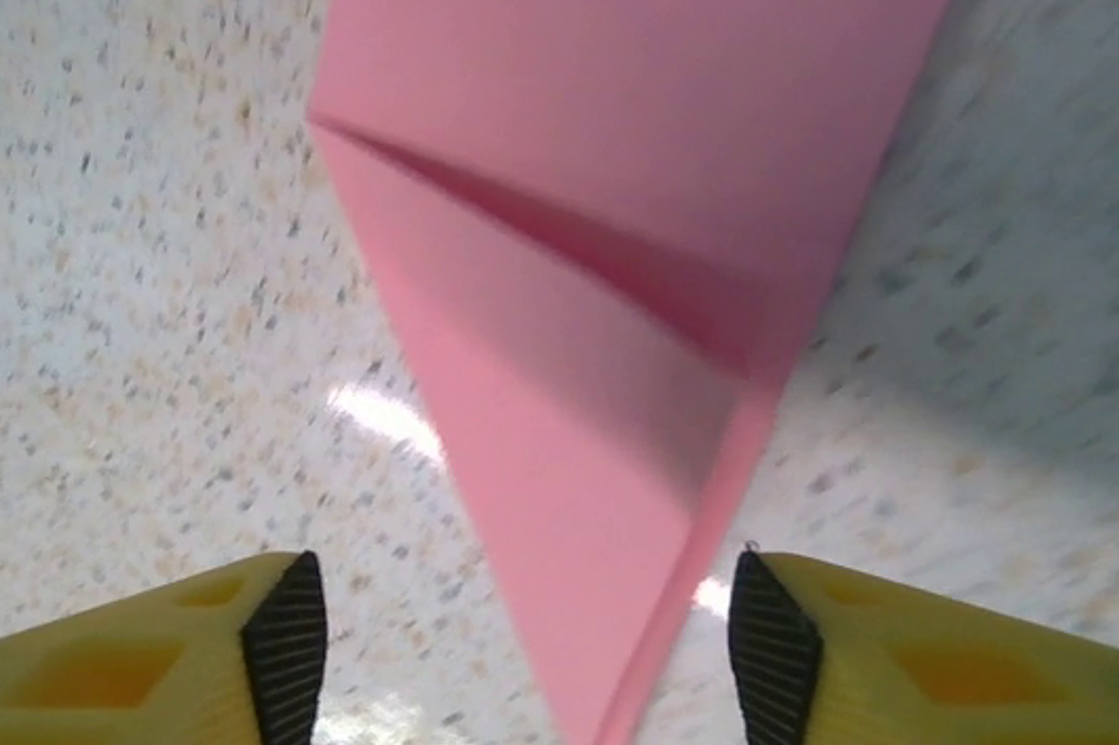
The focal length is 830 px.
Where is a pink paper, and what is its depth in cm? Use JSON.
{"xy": [636, 5], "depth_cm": 13.4}
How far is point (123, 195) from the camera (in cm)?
18.4
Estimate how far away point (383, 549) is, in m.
0.168
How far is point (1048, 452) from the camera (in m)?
0.120
